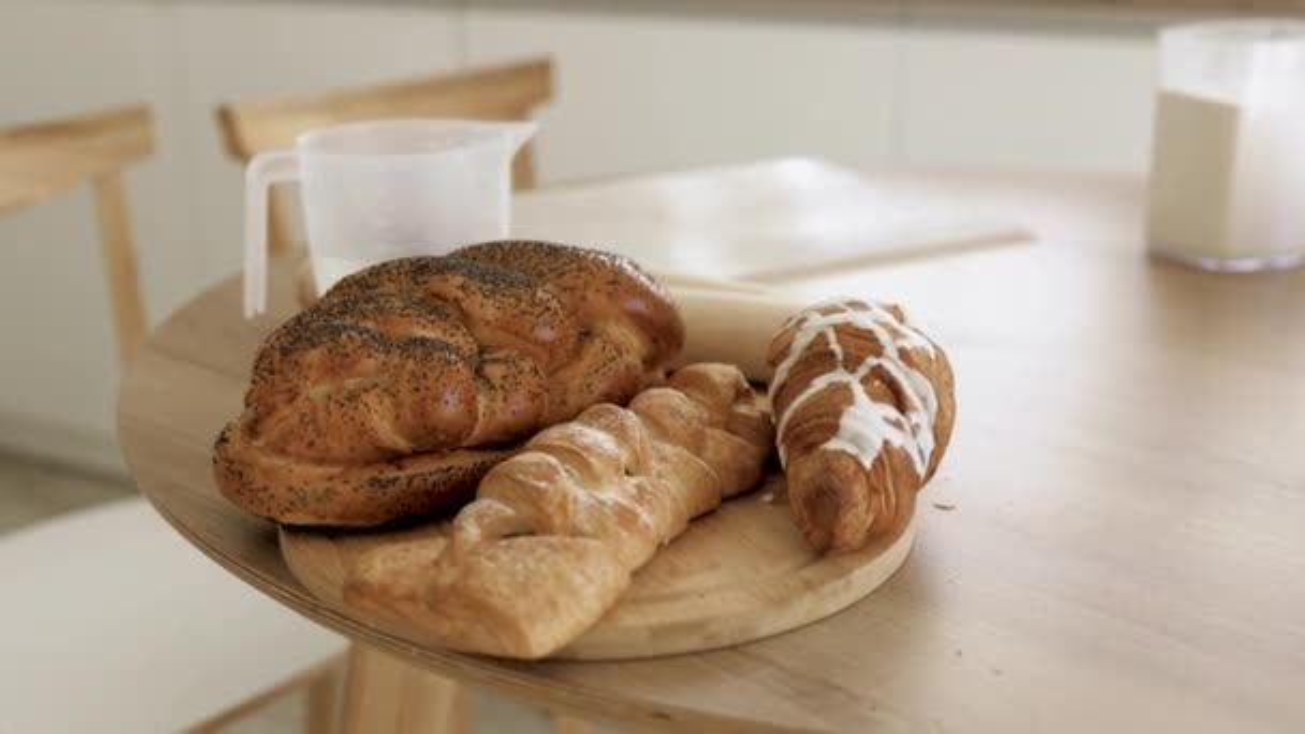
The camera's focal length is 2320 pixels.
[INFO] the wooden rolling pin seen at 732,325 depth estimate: 1.37 m
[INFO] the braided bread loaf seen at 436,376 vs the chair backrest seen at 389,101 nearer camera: The braided bread loaf
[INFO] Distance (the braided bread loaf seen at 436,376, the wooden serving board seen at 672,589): 0.17 m
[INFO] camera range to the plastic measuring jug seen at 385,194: 1.40 m
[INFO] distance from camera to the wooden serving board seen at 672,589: 1.11 m
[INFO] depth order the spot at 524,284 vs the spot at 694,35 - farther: The spot at 694,35
